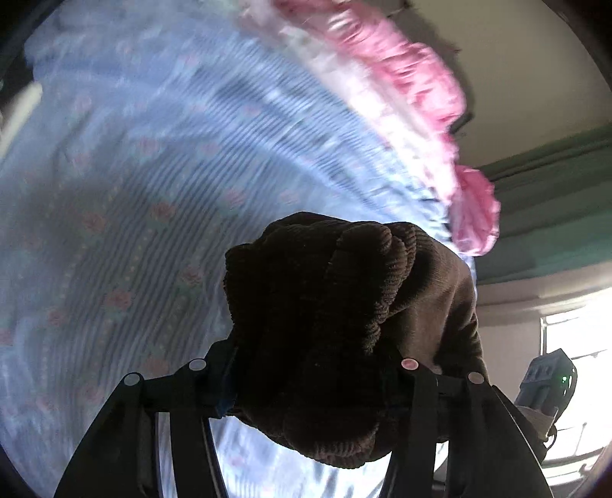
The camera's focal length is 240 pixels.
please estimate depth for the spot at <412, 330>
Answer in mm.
105 mm.
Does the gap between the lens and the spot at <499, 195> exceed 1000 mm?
Yes.
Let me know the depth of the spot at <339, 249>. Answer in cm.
8.8 cm.
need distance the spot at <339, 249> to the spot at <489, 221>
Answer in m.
0.753 m.
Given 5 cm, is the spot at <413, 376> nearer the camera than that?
No.
